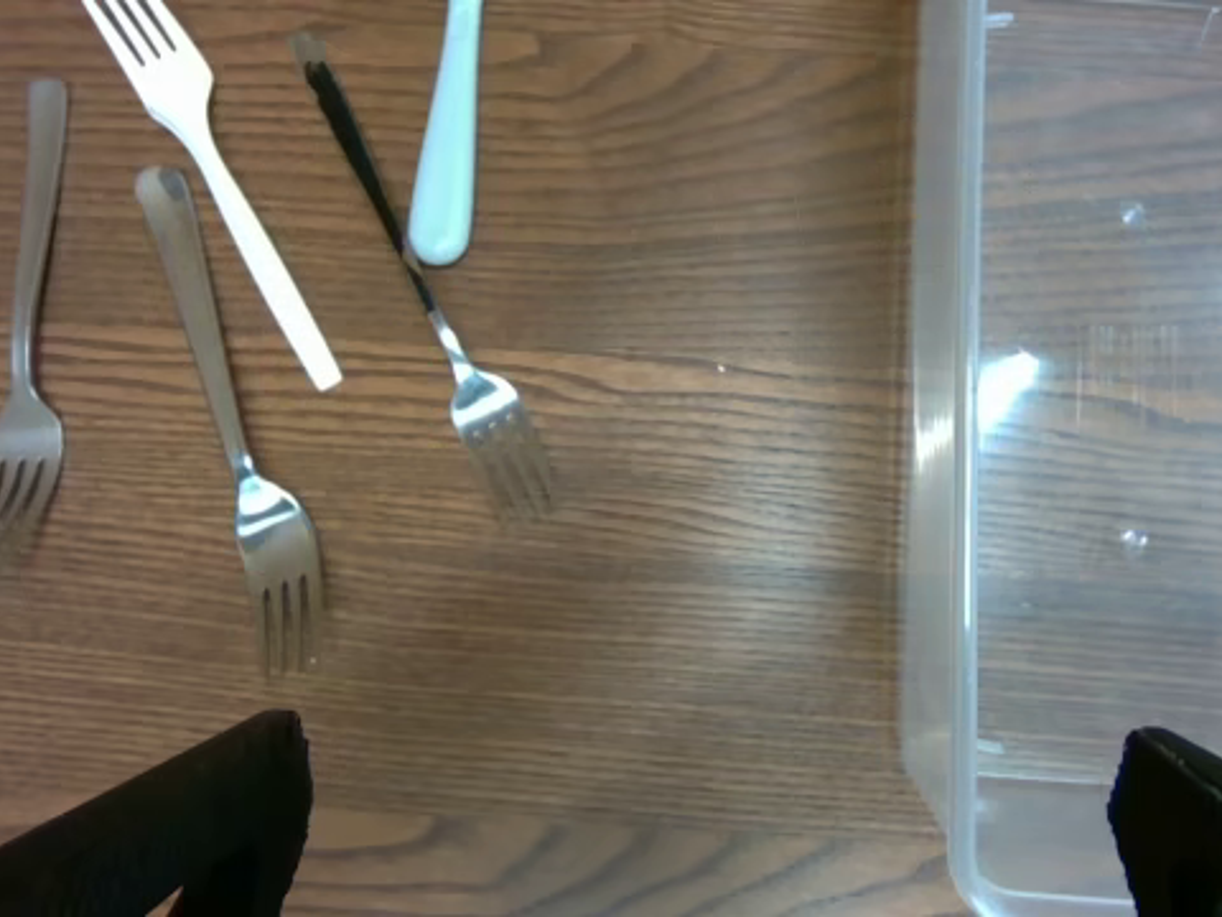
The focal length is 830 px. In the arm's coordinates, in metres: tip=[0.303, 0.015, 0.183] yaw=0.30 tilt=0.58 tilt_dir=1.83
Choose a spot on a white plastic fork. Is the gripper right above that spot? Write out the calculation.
White plastic fork: pixel (156, 52)
Spot straight below the gripper: (696, 629)
Gap right in the image ≈ -0.202 m
Gap up in the image ≈ 0.207 m
Image right, in the arm's axes = (cos(yaw), sin(yaw)) = (cos(0.30), sin(0.30)) = (0.955, 0.296)
Image up, in the arm's axes = (-sin(yaw), cos(yaw)) = (-0.296, 0.955)
Move = gap right × image right + gap up × image up = -0.202 × (0.955, 0.296) + 0.207 × (-0.296, 0.955) = (-0.254, 0.138) m
Goal = tip + move = (0.303, 0.015) + (-0.254, 0.138) = (0.049, 0.153) m
Length of the move = √((-0.254)² + 0.138²) = 0.289 m
Lined up (within 0.02 m)? 0.289 ≥ 0.02, so no
